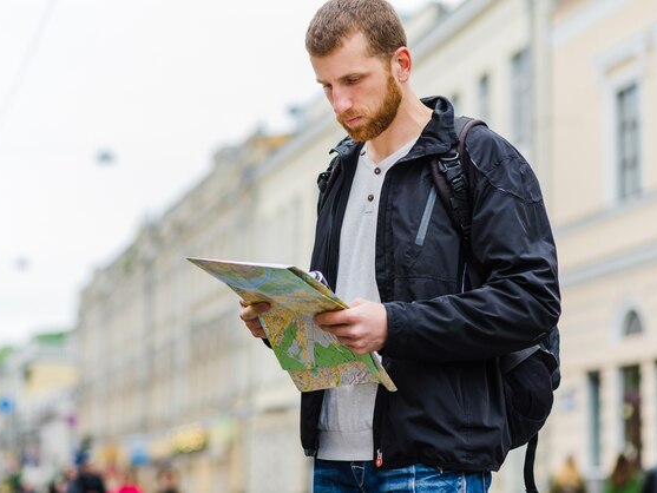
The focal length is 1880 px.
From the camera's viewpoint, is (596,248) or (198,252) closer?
(596,248)

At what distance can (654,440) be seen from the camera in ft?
85.9

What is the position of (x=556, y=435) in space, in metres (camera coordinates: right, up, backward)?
(3.67, -3.05, -30.23)

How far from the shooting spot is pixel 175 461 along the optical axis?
69950 millimetres

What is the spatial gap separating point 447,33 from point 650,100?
1148cm

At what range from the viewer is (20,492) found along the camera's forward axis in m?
43.0

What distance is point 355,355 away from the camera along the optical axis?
4.17 meters

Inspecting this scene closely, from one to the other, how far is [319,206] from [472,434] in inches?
33.8

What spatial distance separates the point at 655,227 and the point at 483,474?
22956mm

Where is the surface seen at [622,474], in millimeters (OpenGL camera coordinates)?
(3180, -2472, -20321)

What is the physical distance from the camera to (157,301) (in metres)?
77.6

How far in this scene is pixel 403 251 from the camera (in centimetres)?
421

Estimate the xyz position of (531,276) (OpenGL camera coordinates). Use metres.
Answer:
(0.45, -0.07, -4.12)

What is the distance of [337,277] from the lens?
4477 millimetres

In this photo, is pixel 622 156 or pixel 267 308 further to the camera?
pixel 622 156

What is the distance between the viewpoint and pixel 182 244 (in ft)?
234

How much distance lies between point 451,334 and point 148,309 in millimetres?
76042

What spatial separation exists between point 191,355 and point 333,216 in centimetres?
6341

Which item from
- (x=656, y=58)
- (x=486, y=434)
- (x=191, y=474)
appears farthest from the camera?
(x=191, y=474)

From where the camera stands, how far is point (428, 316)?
13.3 ft

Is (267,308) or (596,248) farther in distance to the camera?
(596,248)

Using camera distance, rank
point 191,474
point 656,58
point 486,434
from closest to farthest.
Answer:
1. point 486,434
2. point 656,58
3. point 191,474

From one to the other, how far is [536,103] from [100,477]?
12.3 meters
